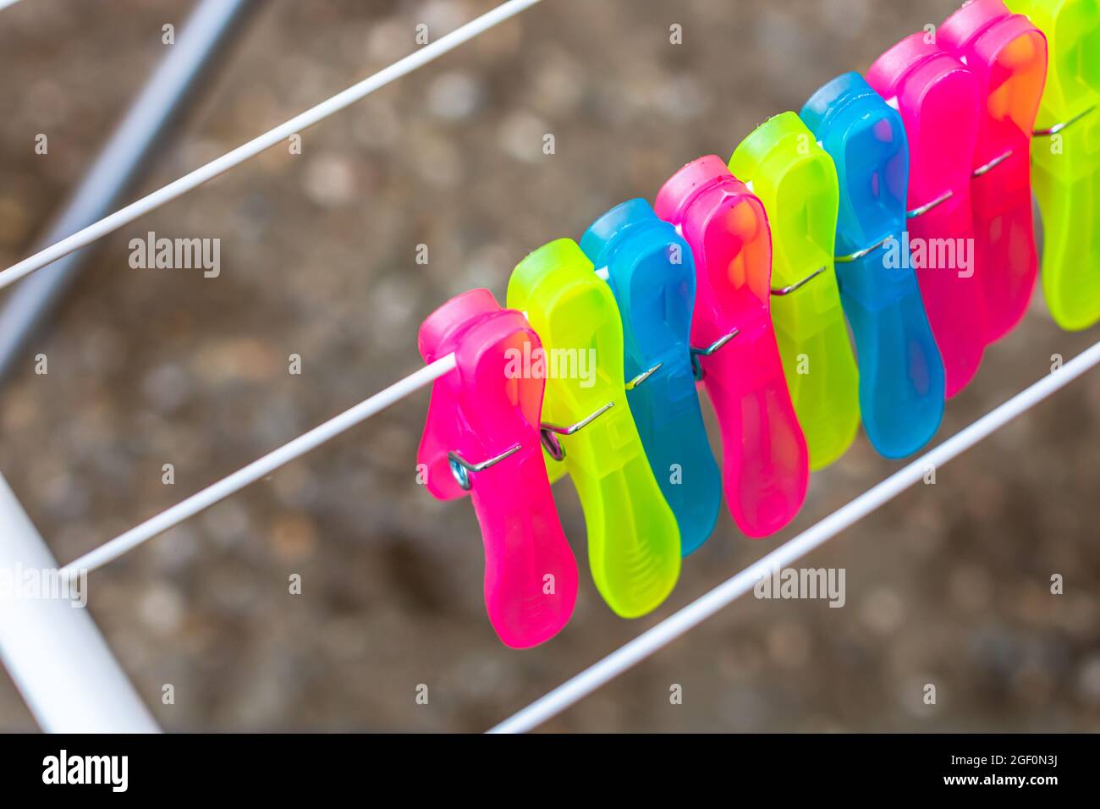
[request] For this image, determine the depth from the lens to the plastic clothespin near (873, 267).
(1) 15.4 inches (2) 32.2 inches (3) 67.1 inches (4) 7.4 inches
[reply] 1
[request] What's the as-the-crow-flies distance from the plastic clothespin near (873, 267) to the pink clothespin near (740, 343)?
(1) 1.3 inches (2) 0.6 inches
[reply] 1
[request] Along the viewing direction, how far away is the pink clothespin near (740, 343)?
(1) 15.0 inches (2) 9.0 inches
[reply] 1
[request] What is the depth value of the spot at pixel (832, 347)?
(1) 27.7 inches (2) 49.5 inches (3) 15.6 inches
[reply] 3
